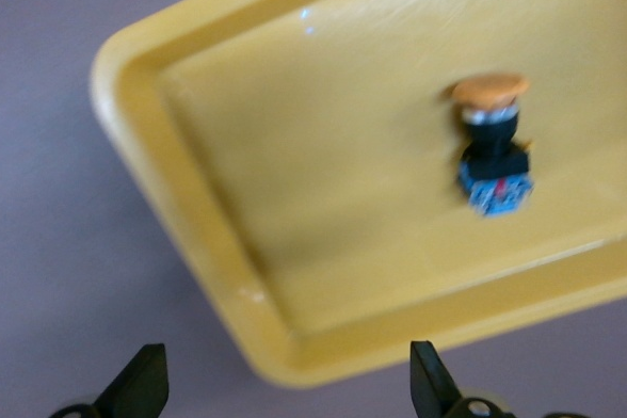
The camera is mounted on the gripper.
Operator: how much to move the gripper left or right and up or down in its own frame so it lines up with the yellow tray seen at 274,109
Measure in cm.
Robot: 1.3 cm left, then 10.3 cm up
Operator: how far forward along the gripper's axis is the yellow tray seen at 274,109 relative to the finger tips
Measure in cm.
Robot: roughly 9.8 cm
